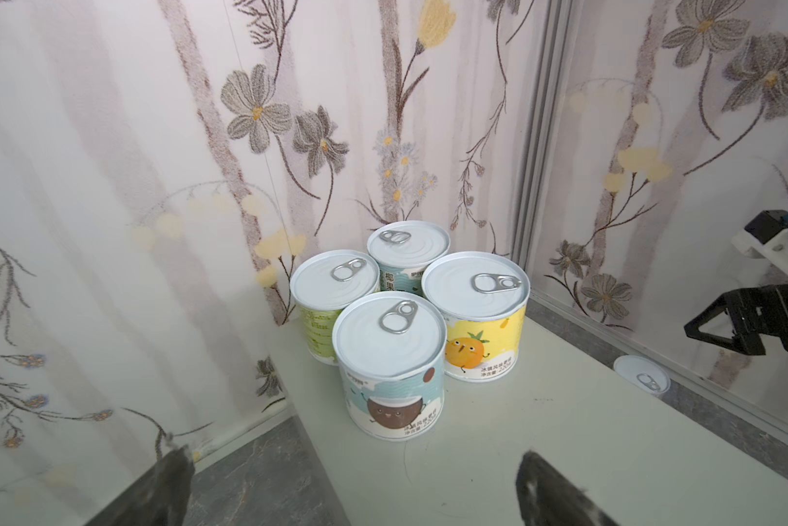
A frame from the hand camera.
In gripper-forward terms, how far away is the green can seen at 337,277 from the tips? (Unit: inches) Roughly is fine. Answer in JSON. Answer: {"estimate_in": 7}
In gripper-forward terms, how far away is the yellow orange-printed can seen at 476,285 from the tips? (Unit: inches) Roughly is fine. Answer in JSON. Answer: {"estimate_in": 6}
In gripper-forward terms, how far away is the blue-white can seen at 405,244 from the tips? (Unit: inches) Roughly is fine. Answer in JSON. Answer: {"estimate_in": 9}
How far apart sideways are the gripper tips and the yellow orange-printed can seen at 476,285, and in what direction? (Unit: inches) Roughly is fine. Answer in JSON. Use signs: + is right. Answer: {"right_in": 4}
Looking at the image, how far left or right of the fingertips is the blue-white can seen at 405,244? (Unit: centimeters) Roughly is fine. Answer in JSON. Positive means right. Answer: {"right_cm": 5}
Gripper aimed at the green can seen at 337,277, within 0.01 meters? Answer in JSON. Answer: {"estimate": false}
